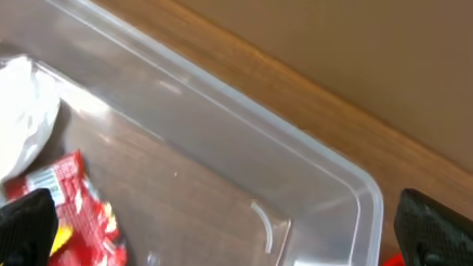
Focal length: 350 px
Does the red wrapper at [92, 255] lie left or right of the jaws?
left

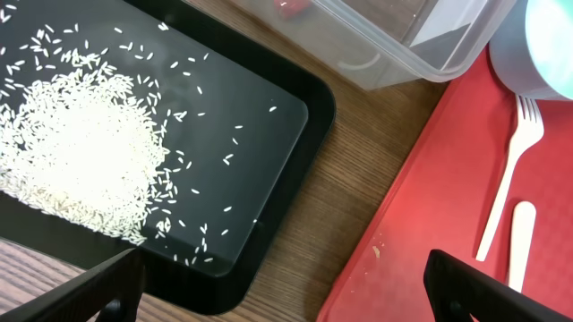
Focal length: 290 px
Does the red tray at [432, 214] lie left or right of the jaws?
right

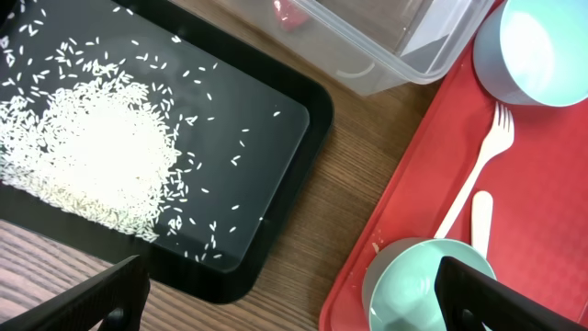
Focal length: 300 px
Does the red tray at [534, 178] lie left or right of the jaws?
right

